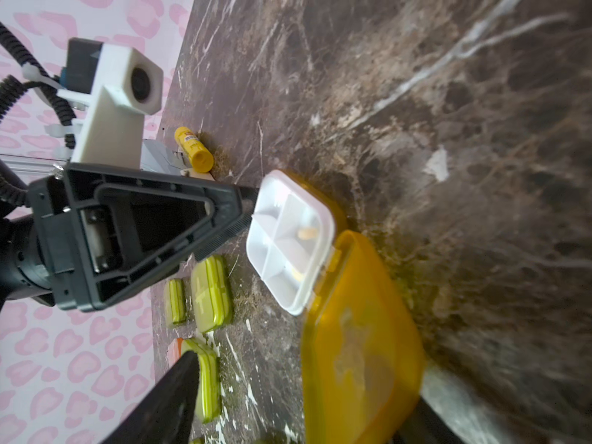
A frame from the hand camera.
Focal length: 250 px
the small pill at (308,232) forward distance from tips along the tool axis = 0.057 meters
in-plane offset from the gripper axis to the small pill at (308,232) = Right: 0.015 meters; up: 0.023 meters
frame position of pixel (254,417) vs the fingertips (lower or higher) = Lower
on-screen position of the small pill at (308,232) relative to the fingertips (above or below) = Above
